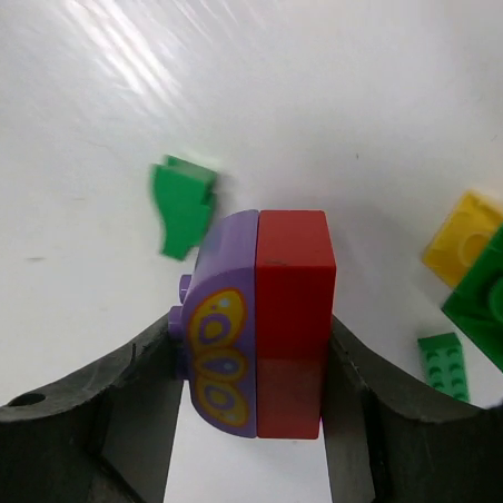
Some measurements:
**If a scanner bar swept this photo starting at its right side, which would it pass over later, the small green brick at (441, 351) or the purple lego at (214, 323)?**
the purple lego

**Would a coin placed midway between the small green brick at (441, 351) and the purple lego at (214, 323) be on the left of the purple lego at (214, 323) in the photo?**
no

